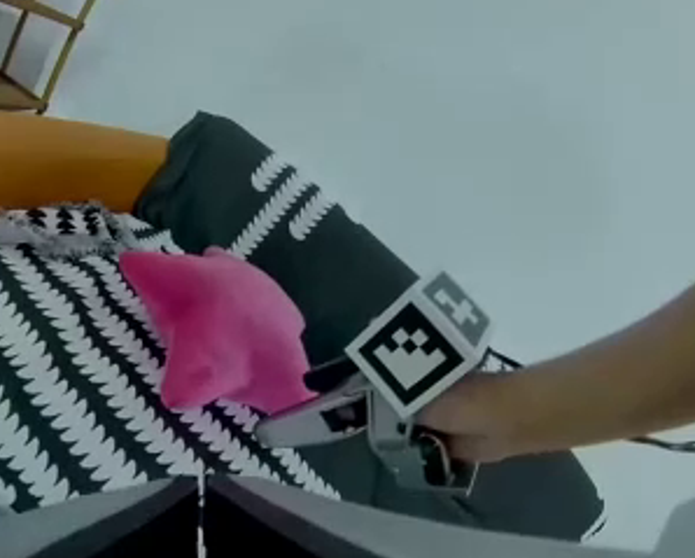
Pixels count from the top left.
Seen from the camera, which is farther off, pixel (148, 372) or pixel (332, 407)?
pixel (148, 372)
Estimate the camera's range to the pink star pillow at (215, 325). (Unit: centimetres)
approx. 37.9 cm
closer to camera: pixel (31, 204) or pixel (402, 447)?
pixel (402, 447)
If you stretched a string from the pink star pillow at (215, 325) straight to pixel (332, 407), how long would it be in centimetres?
approx. 18.1 cm
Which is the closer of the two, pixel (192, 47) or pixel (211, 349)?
pixel (211, 349)
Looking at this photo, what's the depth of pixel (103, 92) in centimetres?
approx. 82.3 cm
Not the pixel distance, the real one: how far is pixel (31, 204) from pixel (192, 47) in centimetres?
approx. 68.4 cm
